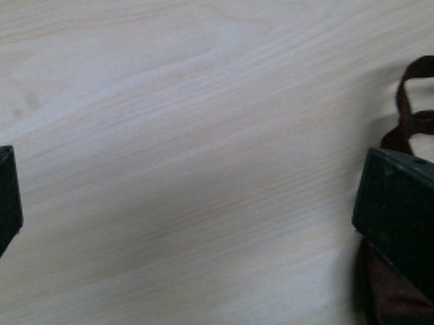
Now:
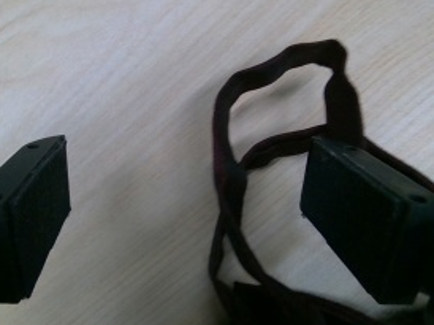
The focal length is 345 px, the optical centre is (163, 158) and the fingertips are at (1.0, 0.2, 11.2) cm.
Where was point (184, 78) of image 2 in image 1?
[370, 55]
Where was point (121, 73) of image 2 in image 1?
[319, 40]
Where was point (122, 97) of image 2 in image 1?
[317, 56]
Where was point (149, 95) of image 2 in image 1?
[338, 61]
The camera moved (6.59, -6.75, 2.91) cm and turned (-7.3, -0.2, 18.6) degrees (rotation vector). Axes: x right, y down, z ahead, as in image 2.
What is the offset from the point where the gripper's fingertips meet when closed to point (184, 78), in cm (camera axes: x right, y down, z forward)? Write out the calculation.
In image 1: (370, 55)
Lens distortion: small
Corrected for the turn = (370, 55) rotated by (7.3, 0.2, -18.6) degrees = (330, -61)
Parallax in x = 330 - 184 = 146 px
Pixels from centre = 330 - 163 = 167 px
Depth = (focal length * move right - pixels from centre * move ahead) / parallax = (345 * 6.59 - 167 * 2.91) / 146 = (2273.55 - 485.97) / 146 = 1787.58 / 146 = 12.2 cm
Right of the camera = (x - centre x) * depth / focal length = (184 - 163) * 12.2 / 345 = 0.7 cm
Down from the camera = (y - centre y) * depth / focal length = (78 - 158) * 12.2 / 345 = -2.8 cm
Offset = (right, down, depth) - fingertips = (0.7, -2.8, 12.2) - (1.0, 0.2, 11.2) = (-0.3, -3.0, 1.0) cm
Would the fingertips close on that exact spot? no
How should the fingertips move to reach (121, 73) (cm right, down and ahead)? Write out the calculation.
In image 1: (319, 40)
Lens distortion: small
Corrected for the turn = (319, 40) rotated by (7.3, 0.2, -18.6) degrees = (274, -59)
Parallax in x = 274 - 121 = 153 px
Pixels from centre = 274 - 163 = 111 px
Depth = (focal length * move right - pixels from centre * move ahead) / parallax = (345 * 6.59 - 111 * 2.91) / 153 = (2273.55 - 323.01) / 153 = 1950.54 / 153 = 12.7 cm
Right of the camera = (x - centre x) * depth / focal length = (121 - 163) * 12.7 / 345 = -1.5 cm
Down from the camera = (y - centre y) * depth / focal length = (73 - 158) * 12.7 / 345 = -3.1 cm
Offset = (right, down, depth) - fingertips = (-1.5, -3.1, 12.7) - (1.0, 0.2, 11.2) = (-2.5, -3.3, 1.5) cm
Would the fingertips close on that exact spot? no
